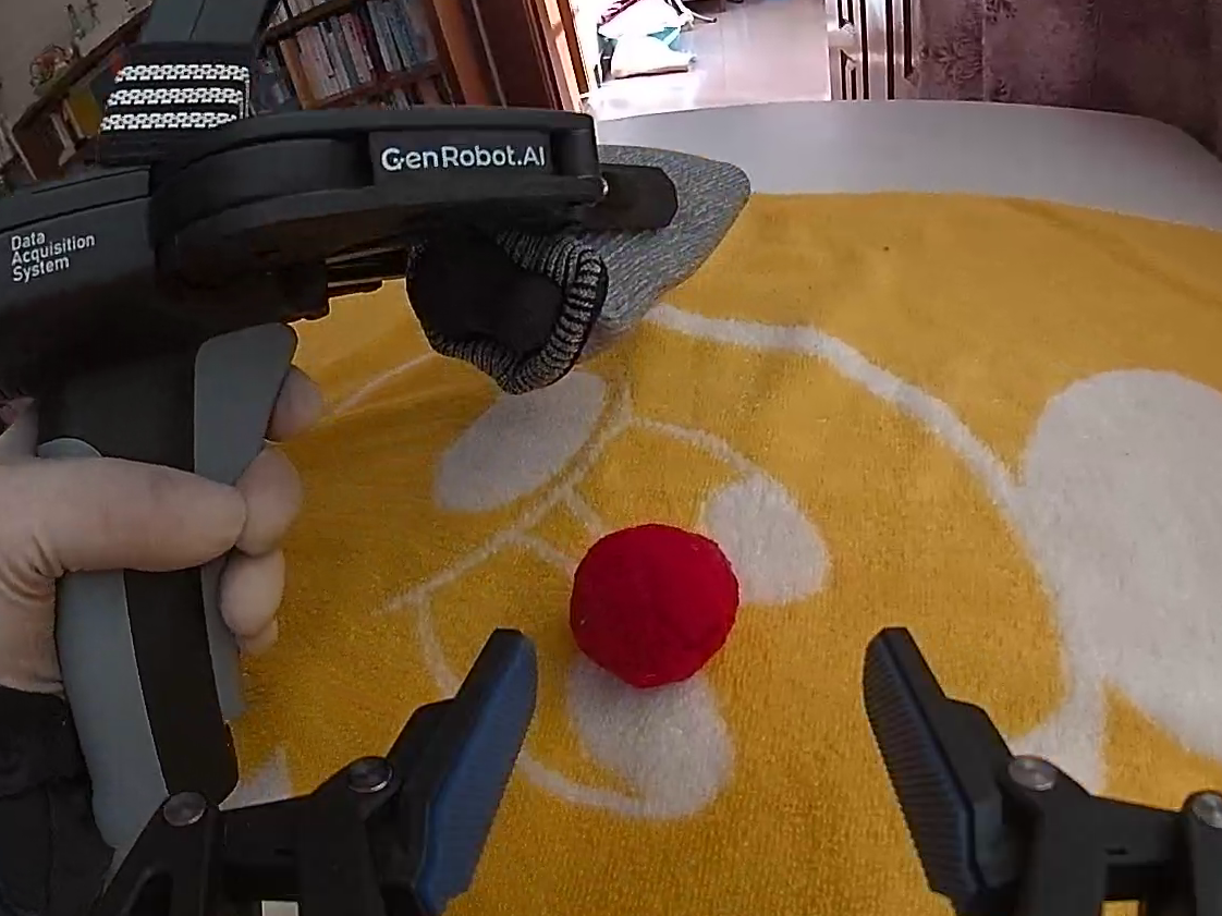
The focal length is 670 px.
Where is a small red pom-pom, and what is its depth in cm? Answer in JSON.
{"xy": [654, 594], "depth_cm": 15.3}
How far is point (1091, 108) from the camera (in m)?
0.462
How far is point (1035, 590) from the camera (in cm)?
16.9
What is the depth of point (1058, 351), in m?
0.232
